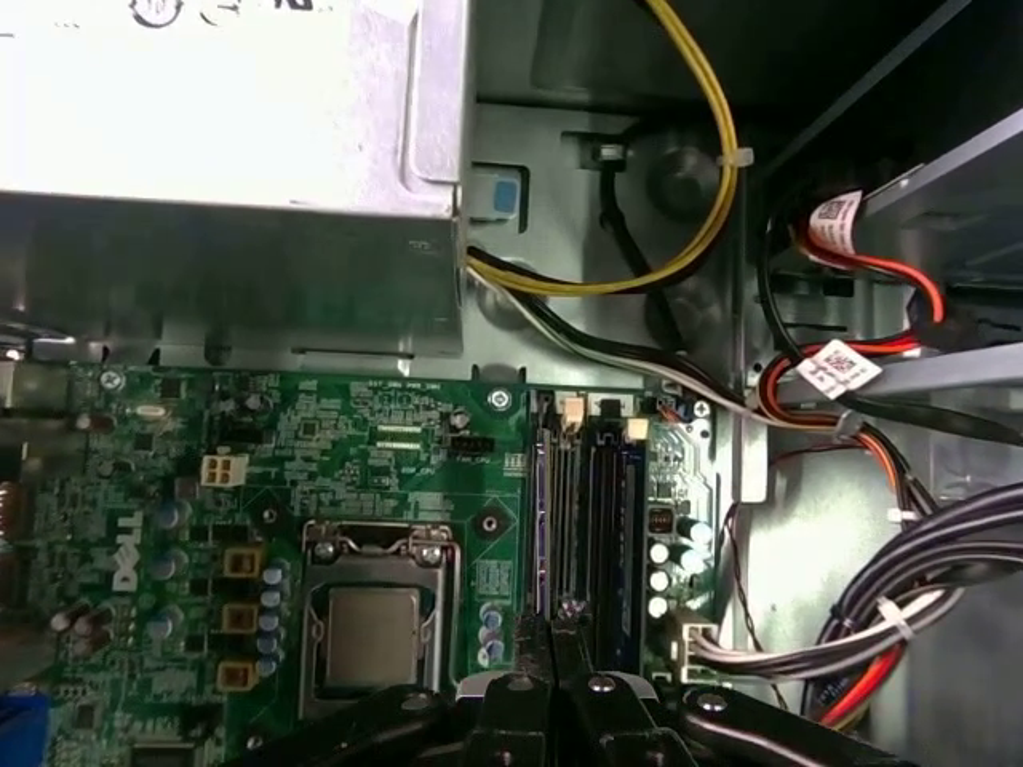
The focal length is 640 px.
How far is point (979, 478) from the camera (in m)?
0.181
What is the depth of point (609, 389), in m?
0.229
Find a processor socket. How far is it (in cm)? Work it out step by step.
Pixel: (370, 636)
Edges: (306, 619), (456, 624)
Apparent size = sqrt((456 - 306)^2 + (624 - 619)^2) = 150 px
Physical size ≈ 5.0 cm
Depth = focal length * physical size / apparent size = 640 * 5.0 / 150 = 21.3 cm
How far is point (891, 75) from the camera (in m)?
0.167
